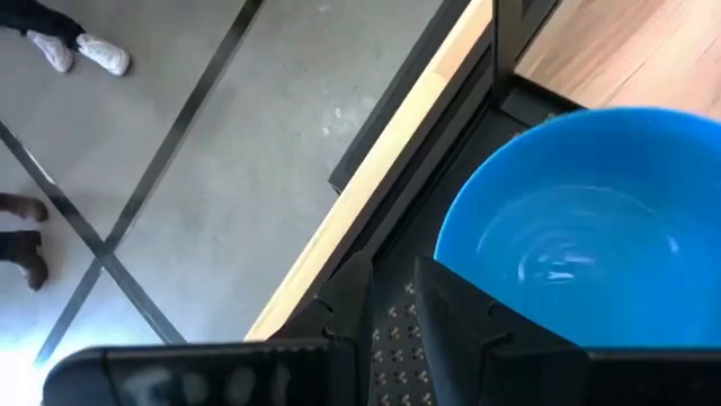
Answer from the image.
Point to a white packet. Can't see any white packet.
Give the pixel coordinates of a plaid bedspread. Not in view.
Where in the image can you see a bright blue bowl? (x=586, y=226)
